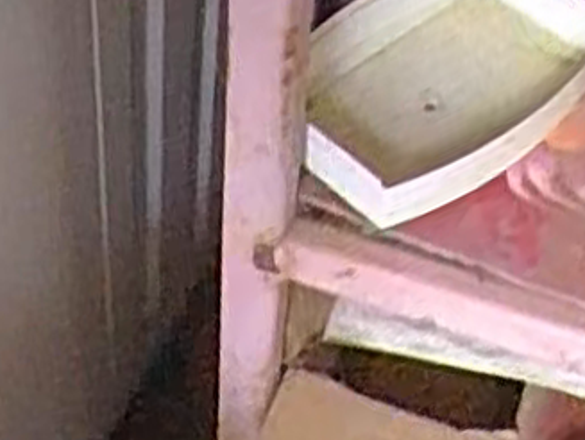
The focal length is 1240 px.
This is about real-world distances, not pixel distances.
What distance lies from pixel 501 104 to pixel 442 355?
0.285 feet

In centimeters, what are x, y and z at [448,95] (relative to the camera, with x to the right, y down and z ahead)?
(5.3, -4.2, 42.3)

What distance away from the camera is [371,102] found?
0.42 metres

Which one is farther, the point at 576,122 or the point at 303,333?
the point at 303,333

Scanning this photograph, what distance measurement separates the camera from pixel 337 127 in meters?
0.41

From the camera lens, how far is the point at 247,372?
1.460ft

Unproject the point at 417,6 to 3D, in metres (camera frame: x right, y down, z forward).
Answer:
(0.044, -0.075, 0.435)

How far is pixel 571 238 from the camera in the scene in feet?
1.27

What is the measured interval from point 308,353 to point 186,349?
1.106 feet

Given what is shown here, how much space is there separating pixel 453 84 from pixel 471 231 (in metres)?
0.06

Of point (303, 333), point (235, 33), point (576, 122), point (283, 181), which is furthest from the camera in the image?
point (303, 333)

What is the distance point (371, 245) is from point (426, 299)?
2.4cm

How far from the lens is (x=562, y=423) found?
0.57 m

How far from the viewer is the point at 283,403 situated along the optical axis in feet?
1.46

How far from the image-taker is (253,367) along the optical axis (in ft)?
1.46

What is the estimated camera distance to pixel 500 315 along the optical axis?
372 mm

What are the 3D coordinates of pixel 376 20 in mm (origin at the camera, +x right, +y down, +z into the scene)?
(29, -68, 423)

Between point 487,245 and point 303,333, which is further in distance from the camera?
point 303,333

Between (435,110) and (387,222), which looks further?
(435,110)

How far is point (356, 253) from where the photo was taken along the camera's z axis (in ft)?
1.27

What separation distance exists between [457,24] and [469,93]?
30 mm

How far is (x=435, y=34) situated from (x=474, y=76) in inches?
0.89

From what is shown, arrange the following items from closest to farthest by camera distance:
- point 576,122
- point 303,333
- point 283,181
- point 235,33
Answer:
1. point 235,33
2. point 283,181
3. point 576,122
4. point 303,333
